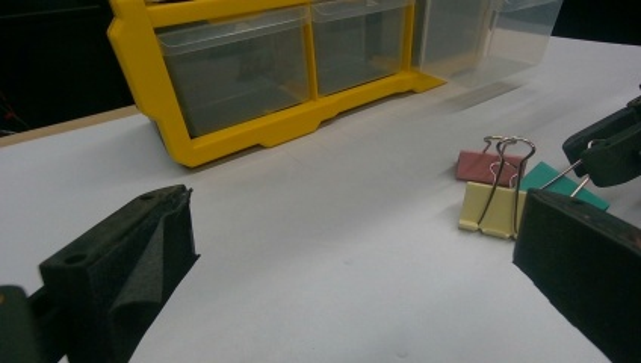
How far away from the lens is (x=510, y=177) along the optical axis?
224 mm

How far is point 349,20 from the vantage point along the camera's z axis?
11.51 inches

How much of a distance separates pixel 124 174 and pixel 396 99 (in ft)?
0.921

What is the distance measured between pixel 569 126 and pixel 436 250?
0.680ft

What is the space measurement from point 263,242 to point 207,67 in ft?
0.448

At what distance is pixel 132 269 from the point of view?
0.064 metres

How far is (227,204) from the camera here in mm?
235

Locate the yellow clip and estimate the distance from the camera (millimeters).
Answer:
[492, 207], 194 millimeters

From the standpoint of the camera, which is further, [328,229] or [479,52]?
[479,52]

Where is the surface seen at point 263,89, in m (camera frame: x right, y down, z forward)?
(-0.048, -0.077, 0.275)

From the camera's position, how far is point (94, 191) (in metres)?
0.260

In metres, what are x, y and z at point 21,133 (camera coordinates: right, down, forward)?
(-0.342, -0.055, 0.373)

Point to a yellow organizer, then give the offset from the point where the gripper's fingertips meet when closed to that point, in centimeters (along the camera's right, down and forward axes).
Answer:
[250,129], offset (-6.8, -5.1, 15.9)

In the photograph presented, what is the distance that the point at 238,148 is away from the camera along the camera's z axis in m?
0.276

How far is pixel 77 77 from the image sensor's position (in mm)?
968

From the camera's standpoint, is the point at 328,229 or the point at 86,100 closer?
the point at 328,229

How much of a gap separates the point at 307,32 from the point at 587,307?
0.260 meters

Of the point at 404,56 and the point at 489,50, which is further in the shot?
the point at 404,56

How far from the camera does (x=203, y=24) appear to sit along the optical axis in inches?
8.81
